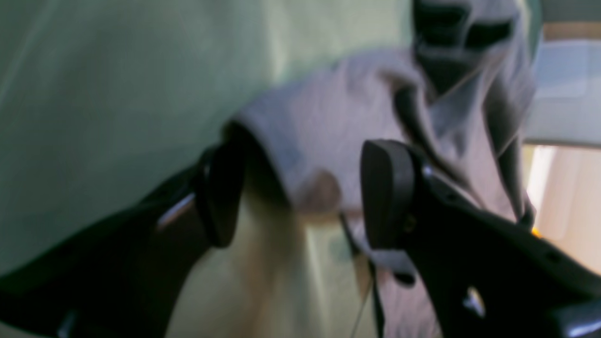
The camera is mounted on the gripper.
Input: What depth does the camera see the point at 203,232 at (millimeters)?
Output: Maybe 82 millimeters.
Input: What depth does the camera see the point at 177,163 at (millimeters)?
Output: Maybe 97 millimeters.
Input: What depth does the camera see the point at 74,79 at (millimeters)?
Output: Maybe 75 millimeters.
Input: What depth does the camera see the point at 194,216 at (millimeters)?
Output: Maybe 76 millimeters.
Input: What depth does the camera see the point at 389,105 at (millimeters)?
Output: Maybe 187 millimeters.
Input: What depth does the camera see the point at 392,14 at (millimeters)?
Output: Maybe 175 millimeters.
